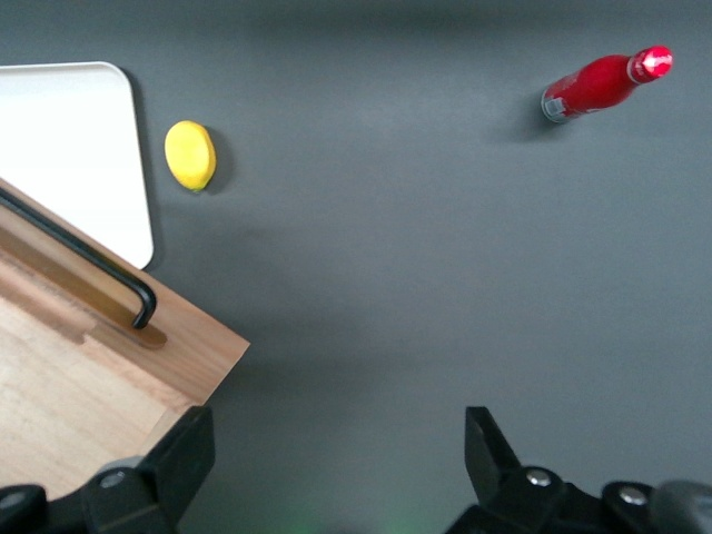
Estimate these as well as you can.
[INFO] the handle near (78,250) z-depth: 0.304 meters
[INFO] point (195,50) range from camera: 0.539 meters
[INFO] distance between point (477,185) and the handle near (78,250): 0.461 meters
[INFO] point (94,333) or point (223,193) in front: point (94,333)
[INFO] distance from camera to point (477,185): 0.576 meters
[INFO] point (403,166) z-depth: 0.570 meters
[INFO] point (205,239) camera range: 0.583 meters
